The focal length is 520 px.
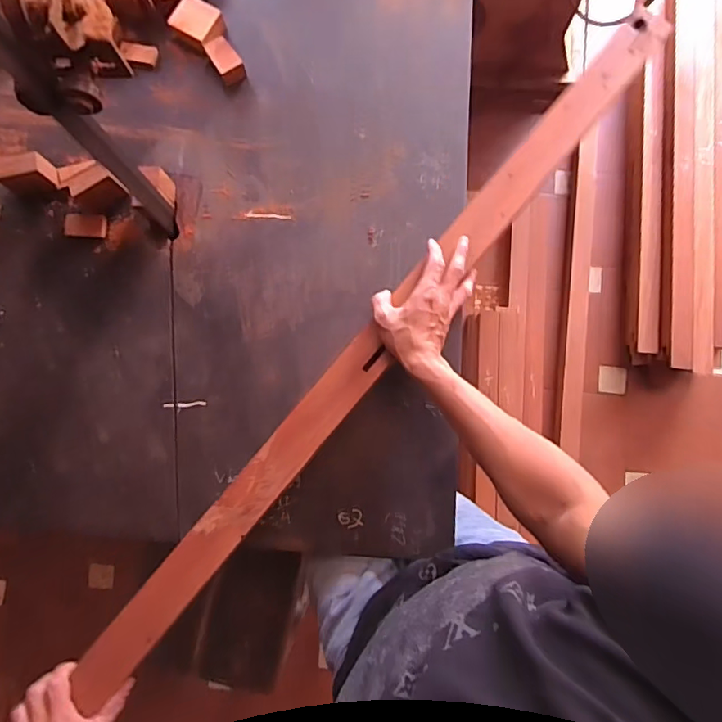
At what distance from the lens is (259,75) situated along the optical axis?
0.763m

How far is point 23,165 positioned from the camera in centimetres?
69.4

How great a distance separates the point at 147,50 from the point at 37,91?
0.406m

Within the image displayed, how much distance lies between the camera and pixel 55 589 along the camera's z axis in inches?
57.40

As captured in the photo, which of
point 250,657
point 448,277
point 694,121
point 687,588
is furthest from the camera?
point 687,588

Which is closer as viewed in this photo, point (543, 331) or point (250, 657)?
point (250, 657)

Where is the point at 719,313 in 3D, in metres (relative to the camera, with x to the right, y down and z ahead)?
(0.935, -0.123, 1.358)

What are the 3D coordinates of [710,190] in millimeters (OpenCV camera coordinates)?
(934, -457, 1390)

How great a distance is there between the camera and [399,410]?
688mm

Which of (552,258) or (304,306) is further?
(552,258)

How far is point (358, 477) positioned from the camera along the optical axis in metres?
0.680

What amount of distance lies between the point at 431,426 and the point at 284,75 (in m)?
0.552

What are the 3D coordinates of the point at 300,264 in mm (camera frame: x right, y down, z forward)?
(-86, -135, 724)

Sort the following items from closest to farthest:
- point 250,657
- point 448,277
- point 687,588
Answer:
point 448,277 → point 250,657 → point 687,588

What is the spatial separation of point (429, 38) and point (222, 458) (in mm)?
678

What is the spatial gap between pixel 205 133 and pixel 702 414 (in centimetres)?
149.7

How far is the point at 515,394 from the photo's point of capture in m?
1.383

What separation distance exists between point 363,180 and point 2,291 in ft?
1.761

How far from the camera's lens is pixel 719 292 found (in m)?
1.366

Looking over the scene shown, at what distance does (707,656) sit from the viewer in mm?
1598

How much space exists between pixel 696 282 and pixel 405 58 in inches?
41.08

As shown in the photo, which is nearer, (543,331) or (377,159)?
(377,159)

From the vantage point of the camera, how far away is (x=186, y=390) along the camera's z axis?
70.4 centimetres
